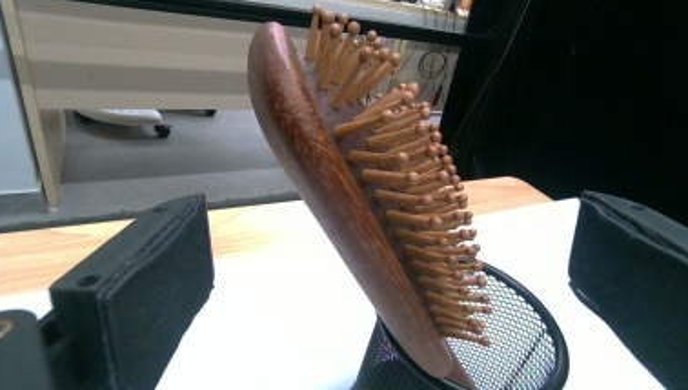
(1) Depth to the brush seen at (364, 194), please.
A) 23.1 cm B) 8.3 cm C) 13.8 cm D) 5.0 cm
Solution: B)
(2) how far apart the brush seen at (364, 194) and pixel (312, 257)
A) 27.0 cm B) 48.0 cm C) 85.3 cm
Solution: A)
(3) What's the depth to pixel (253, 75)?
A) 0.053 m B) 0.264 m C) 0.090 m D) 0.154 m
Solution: C)
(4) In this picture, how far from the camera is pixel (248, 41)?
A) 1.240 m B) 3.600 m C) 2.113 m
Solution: A)
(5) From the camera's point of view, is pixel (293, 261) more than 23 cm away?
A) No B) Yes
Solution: B)
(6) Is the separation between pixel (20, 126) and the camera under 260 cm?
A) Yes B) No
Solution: A)
